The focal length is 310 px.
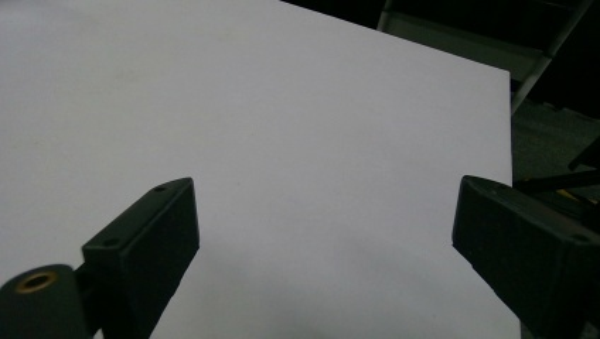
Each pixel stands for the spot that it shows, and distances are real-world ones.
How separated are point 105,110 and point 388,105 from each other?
0.23 m

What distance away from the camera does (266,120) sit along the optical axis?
0.770ft

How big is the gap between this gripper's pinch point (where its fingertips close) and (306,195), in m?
0.07

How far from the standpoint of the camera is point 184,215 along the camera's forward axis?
0.279 ft

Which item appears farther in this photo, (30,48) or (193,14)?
(193,14)

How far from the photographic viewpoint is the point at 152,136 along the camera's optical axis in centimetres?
20.3

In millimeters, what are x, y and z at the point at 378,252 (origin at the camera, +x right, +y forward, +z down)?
(43, 166, 45)

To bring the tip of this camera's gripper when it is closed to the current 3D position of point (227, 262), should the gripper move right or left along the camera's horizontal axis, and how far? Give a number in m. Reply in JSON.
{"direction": "left", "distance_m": 0.044}

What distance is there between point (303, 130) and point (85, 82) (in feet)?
0.57

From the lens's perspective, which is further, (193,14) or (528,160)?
(528,160)

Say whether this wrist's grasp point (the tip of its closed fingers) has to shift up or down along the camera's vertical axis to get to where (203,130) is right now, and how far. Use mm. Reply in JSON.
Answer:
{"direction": "up", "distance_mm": 34}

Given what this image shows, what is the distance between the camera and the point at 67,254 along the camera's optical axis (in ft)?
0.45

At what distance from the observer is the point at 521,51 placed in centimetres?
150.2

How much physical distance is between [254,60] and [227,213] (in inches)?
7.51

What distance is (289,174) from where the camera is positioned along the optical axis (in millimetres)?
198

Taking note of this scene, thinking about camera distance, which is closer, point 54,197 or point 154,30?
point 54,197

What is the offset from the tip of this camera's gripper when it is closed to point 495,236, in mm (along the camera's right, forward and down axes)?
(42, -33, 11)

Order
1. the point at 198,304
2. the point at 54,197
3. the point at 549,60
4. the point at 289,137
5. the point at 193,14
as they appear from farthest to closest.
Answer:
the point at 549,60 > the point at 193,14 > the point at 289,137 > the point at 54,197 > the point at 198,304

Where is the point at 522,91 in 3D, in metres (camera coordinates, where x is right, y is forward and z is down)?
(1.134, 1.549, -0.397)

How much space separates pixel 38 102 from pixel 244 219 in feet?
0.56

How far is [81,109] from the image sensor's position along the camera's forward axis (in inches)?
8.36

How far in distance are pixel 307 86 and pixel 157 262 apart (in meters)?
0.24

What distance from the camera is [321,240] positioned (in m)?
0.17

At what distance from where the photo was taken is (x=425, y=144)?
24.4 centimetres

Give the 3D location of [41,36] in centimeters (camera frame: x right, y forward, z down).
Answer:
(-23.3, 27.6, -12.1)

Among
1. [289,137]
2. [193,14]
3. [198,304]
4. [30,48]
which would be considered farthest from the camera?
[193,14]

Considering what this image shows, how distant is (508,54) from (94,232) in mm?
1896
